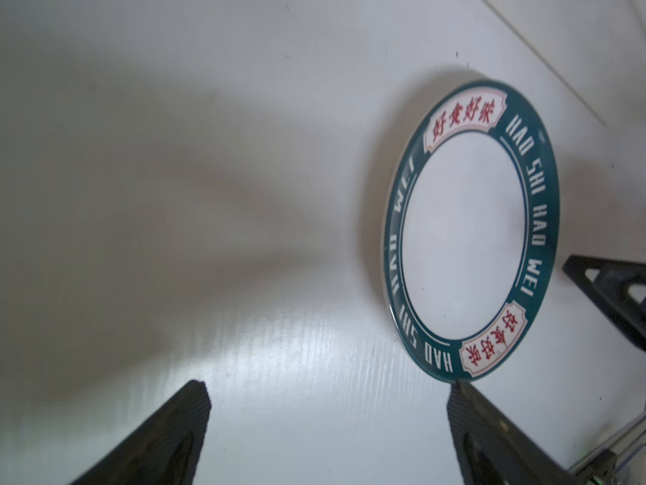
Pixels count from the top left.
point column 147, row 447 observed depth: 2.6 in
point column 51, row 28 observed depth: 3.4 in
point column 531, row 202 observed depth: 8.5 in
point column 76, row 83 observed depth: 3.5 in
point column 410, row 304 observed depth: 6.6 in
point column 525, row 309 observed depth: 8.8 in
